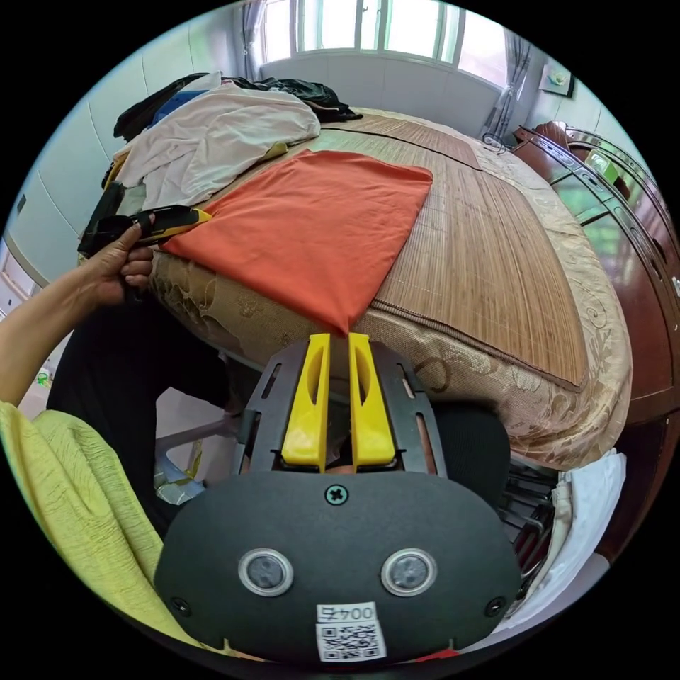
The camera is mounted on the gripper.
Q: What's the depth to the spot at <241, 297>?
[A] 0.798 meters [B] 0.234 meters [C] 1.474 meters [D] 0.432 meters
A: B
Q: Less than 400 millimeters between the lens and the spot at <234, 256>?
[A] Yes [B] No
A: A
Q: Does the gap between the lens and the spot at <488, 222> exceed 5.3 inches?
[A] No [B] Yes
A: B
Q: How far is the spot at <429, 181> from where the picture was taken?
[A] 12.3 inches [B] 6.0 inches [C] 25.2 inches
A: A
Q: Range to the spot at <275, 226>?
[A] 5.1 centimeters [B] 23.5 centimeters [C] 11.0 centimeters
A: B
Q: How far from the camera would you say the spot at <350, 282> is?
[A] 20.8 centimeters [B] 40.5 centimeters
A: A
